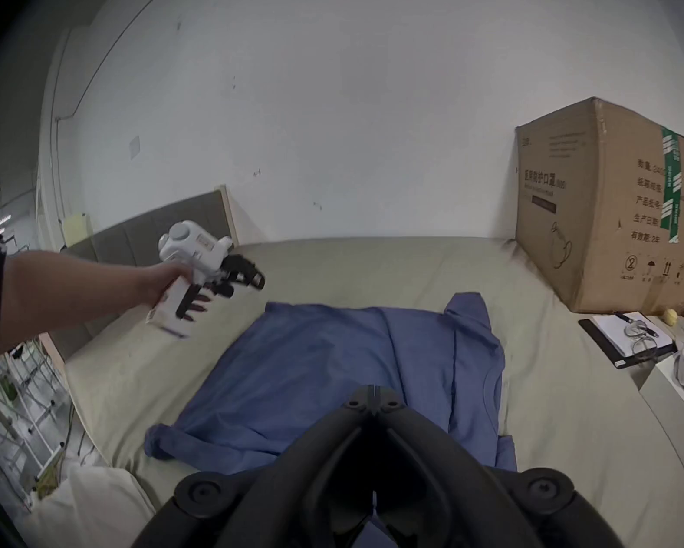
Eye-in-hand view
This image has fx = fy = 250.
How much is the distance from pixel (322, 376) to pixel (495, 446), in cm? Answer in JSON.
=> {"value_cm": 28.4}
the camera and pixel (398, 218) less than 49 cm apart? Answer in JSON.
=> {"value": false}
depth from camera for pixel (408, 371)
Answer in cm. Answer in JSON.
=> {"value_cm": 35.5}
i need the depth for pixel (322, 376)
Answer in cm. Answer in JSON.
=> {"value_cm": 38.8}
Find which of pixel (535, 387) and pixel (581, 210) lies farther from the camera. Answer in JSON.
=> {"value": "pixel (581, 210)"}
